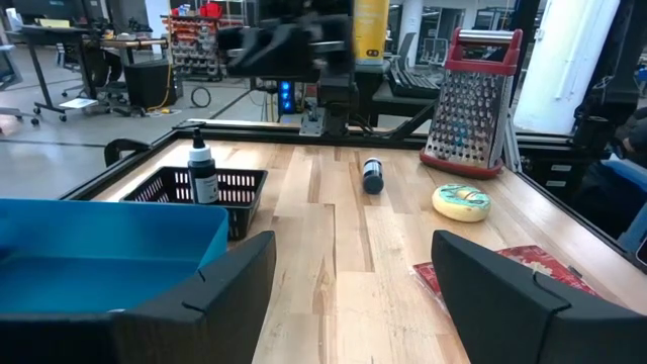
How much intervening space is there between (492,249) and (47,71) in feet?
19.854

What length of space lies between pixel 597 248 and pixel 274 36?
0.488 meters

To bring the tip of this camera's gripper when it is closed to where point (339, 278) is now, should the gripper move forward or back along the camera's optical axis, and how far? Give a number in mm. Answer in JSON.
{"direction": "forward", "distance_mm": 240}

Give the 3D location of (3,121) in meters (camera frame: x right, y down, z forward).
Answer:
(-3.563, -0.703, 3.584)

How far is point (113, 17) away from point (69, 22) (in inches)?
19.71

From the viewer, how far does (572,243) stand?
0.433 meters

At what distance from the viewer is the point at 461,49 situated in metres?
0.601

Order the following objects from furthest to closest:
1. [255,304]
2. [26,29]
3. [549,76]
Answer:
[26,29], [549,76], [255,304]

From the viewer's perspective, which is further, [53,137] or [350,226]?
[53,137]

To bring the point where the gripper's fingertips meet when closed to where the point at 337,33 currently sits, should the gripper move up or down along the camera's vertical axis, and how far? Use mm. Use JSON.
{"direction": "up", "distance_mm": 184}

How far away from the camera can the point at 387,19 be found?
100.3 cm

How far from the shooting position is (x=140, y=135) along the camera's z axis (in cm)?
348.1

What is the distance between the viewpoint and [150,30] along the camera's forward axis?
446.3cm

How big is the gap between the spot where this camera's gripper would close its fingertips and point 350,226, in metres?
0.337

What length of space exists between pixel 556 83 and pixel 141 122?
4.580 m

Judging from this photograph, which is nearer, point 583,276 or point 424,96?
point 583,276

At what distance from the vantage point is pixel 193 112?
4.378m

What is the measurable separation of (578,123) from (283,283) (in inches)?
32.57

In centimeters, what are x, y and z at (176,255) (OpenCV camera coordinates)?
(-16.4, 7.6, 35.6)

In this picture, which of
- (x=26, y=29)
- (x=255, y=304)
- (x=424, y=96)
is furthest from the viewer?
(x=26, y=29)

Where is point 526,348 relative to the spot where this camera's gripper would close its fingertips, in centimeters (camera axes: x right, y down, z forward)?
(3.0, 1.4, -4.5)

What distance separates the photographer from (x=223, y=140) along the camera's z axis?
29.77 inches

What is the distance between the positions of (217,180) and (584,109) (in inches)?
33.12

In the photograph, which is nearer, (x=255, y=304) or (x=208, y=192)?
(x=255, y=304)

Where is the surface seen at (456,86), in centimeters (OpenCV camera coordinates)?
(24.1, -18.3, 60.4)

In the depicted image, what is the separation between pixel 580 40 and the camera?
9.882 ft

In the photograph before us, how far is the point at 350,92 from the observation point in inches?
27.47
